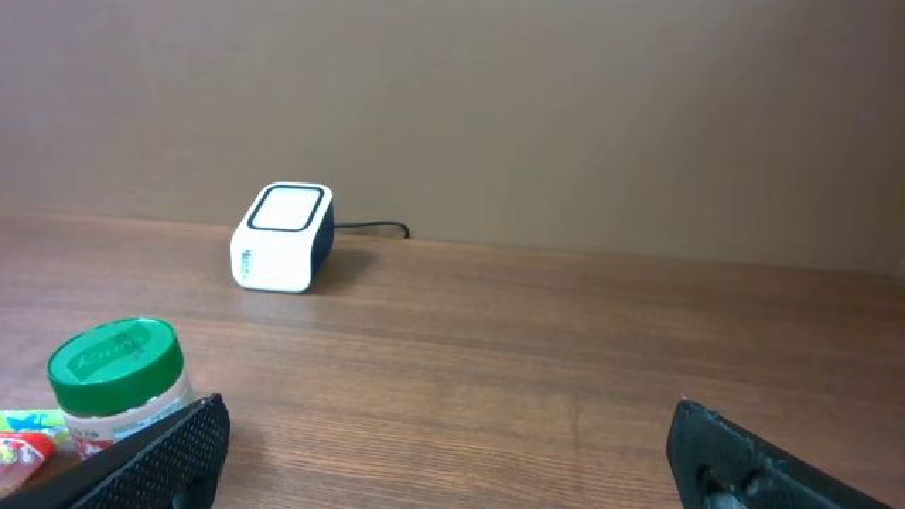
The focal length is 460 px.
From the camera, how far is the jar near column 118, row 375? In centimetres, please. 25.1 cm
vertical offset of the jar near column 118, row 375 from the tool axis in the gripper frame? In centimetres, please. 9.5 cm down
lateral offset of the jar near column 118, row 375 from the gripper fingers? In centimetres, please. 18.3 cm to the left
